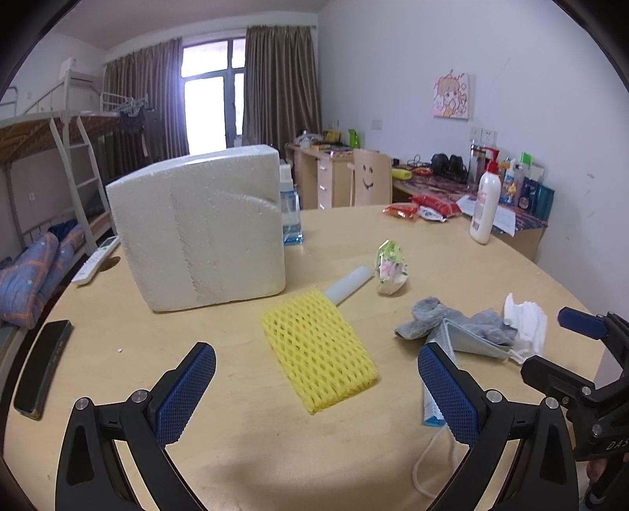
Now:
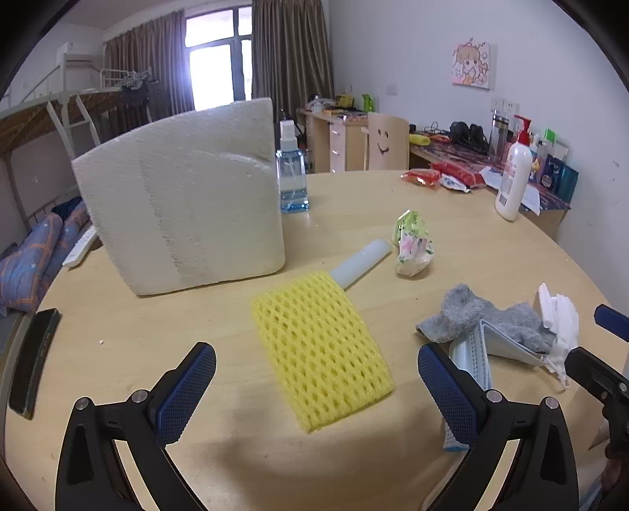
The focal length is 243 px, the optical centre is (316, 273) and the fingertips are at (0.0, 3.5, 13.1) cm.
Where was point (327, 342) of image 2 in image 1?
[323, 341]
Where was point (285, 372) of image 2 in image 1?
[292, 366]
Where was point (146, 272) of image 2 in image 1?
[166, 290]
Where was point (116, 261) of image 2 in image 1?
[138, 279]
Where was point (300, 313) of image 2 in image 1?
[301, 321]
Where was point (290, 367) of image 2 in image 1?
[295, 361]
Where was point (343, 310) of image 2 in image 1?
[335, 319]
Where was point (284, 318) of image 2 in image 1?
[289, 326]
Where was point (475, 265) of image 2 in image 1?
[448, 283]
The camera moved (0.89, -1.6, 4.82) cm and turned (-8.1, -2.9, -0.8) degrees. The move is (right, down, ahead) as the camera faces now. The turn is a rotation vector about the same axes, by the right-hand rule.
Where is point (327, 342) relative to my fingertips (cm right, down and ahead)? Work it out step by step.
In image 1: (323, 341)
Lens distortion: small
With the camera's turn undone = (323, 341) rotated by (8.1, 2.9, 0.8) degrees = (334, 305)
Parallax in y = 305 - 342 = -37 px
Pixels from centre = 305 - 273 = 32 px
Depth = (focal length × move down - pixels from centre × move ahead) / parallax = (243 × (-1.6) - 32 × 4.82) / (-37) = (-388.8 - 154.24) / (-37) = -543.04 / (-37) = 14.7 cm
Right of the camera = (x - centre x) × depth / focal length = (327 - 316) × 14.7 / 243 = 0.7 cm
Down from the camera = (y - centre y) × depth / focal length = (342 - 273) × 14.7 / 243 = 4.2 cm
Offset = (right, down, depth) - fingertips = (0.7, 4.2, 14.7) - (0.0, 3.5, 13.1) = (0.7, 0.7, 1.6) cm
If I closed now, would that point be between the fingertips? maybe
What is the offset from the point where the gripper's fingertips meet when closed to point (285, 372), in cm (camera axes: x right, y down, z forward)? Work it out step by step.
In image 1: (292, 366)
Lens distortion: small
With the camera's turn undone = (292, 366) rotated by (8.1, 2.9, 0.8) degrees = (304, 328)
Parallax in y = 328 - 372 = -44 px
Pixels from centre = 328 - 273 = 55 px
Depth = (focal length × move down - pixels from centre × move ahead) / parallax = (243 × (-1.6) - 55 × 4.82) / (-44) = (-388.8 - 265.1) / (-44) = -653.9 / (-44) = 14.9 cm
Right of the camera ≈ -2.0 cm
Down from the camera ≈ 6.5 cm
Offset = (right, down, depth) - fingertips = (-2.0, 6.5, 14.9) - (0.0, 3.5, 13.1) = (-2.0, 3.0, 1.8) cm
If I closed now, would that point be between the fingertips? no
